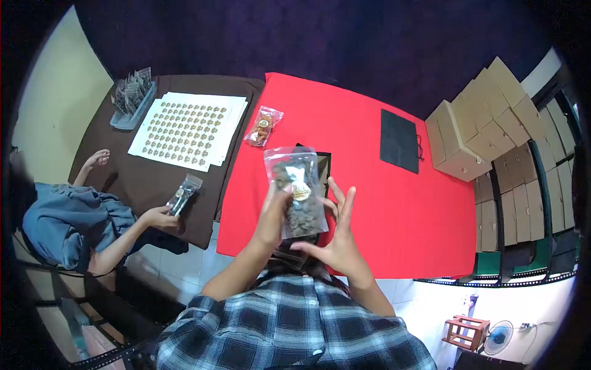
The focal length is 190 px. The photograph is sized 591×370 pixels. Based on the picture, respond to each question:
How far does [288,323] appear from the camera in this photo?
0.737 feet

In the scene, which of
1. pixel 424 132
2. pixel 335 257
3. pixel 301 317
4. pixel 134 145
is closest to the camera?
pixel 301 317

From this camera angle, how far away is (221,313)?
0.750ft

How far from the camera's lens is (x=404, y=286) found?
1.364m

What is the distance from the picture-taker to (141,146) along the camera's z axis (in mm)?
647

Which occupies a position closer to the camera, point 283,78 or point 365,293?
point 365,293

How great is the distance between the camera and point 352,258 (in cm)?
30.3

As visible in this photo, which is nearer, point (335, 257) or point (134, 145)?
point (335, 257)

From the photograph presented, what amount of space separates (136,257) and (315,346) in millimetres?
1882

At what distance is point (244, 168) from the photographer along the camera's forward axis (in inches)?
25.13

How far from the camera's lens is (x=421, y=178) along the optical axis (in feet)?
2.308

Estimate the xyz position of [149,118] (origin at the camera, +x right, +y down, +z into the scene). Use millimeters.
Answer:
(-758, -353, 684)

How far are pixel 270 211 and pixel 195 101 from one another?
2.633 feet

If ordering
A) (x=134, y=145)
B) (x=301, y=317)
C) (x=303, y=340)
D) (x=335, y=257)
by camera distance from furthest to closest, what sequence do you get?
(x=134, y=145), (x=335, y=257), (x=301, y=317), (x=303, y=340)

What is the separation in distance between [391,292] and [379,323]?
1457mm

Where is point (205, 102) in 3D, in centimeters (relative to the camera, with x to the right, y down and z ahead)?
(-44.6, -40.8, 75.5)

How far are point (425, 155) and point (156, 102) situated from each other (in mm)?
1401

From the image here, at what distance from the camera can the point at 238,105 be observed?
766 millimetres

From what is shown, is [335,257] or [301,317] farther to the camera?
[335,257]

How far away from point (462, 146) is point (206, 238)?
3.552ft

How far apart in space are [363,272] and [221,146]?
670 millimetres

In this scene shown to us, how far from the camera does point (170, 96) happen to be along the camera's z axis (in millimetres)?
742

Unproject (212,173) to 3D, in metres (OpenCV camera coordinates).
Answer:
(-0.336, -0.055, 0.678)
